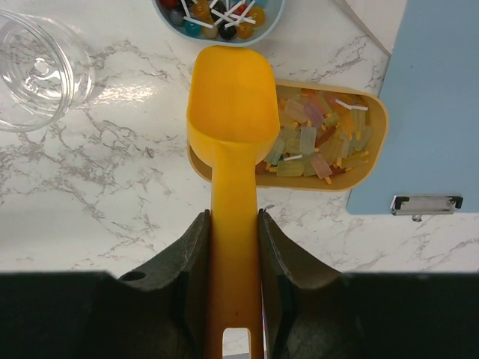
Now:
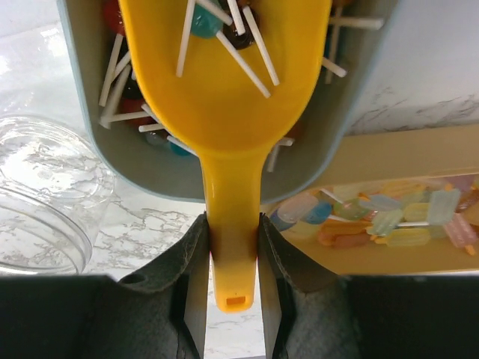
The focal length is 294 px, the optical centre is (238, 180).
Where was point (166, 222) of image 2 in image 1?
[119, 137]
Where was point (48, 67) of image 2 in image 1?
out of view
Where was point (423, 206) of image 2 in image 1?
[297, 142]
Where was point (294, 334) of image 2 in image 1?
on the gripper
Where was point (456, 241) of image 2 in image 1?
[320, 174]
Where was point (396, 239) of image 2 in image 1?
[282, 170]
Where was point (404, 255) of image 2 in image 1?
[287, 179]
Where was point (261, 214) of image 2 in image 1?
on the gripper
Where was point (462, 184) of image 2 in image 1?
[316, 123]
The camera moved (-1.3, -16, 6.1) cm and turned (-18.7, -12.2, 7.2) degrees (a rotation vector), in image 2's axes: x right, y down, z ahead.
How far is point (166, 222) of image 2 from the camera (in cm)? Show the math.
Match in image 1: (119, 137)
Lens distortion: small
Corrected for the turn = (119, 137) rotated by (18.7, 12.2, -7.2) degrees = (169, 49)
Parallax in y = 49 - 222 = -173 px
Pixels from centre = 49 - 180 = -131 px
Depth = (focal length * move down - pixels from centre * move ahead) / parallax = (294 * (-16) - (-131) * 6.1) / (-173) = (-4704 - (-799.1)) / (-173) = -3904.9 / (-173) = 22.6 cm
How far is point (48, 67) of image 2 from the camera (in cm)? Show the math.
Match in image 1: out of view, so can't triangulate
Estimated depth ≈ 13.9 cm
